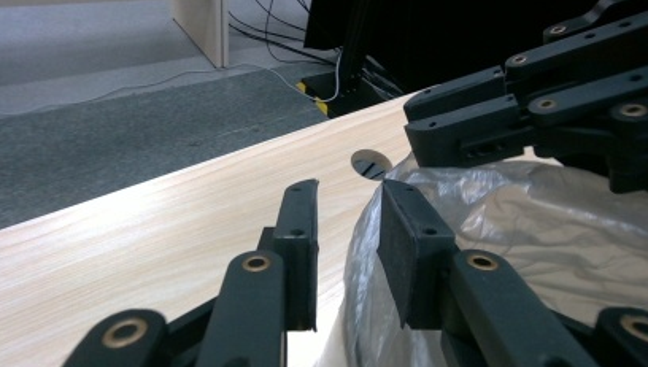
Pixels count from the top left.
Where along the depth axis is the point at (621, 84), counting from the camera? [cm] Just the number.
10.8
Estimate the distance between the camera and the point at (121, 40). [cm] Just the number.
159.8
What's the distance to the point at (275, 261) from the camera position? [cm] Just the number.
7.1
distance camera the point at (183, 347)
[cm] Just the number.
6.1
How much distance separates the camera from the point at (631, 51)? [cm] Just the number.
12.3
